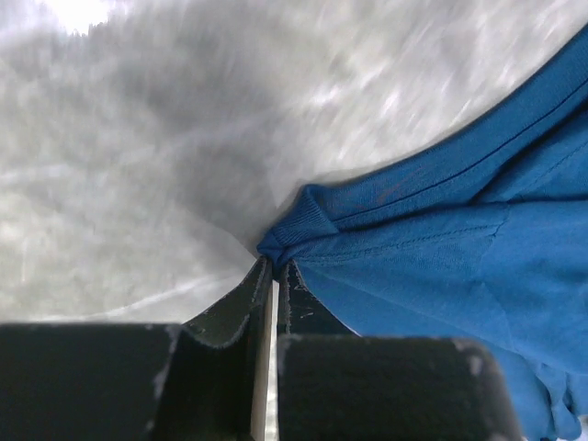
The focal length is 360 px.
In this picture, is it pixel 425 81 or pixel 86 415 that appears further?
pixel 425 81

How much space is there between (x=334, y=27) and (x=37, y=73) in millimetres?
79

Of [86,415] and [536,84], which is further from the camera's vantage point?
[536,84]

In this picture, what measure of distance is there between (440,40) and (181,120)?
0.272 feet

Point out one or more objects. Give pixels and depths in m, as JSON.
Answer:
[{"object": "navy tee", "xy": [442, 249], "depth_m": 0.158}]

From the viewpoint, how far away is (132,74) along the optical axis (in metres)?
0.10

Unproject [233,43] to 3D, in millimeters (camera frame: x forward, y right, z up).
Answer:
(96, -16, 48)

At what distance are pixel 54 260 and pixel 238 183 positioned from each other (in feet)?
0.23

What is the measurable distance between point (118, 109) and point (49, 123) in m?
0.02

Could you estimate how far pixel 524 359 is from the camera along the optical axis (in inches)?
8.70

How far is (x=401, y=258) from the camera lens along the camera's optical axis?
0.16m

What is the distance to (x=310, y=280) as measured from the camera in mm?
160

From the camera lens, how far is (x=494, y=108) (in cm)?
13.2

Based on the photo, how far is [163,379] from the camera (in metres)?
0.03

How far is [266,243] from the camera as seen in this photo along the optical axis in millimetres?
147

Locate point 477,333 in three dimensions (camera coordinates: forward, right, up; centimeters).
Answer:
(18.7, 9.7, -5.8)

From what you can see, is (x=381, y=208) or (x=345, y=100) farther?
(x=381, y=208)

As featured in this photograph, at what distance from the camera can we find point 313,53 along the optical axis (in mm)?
103
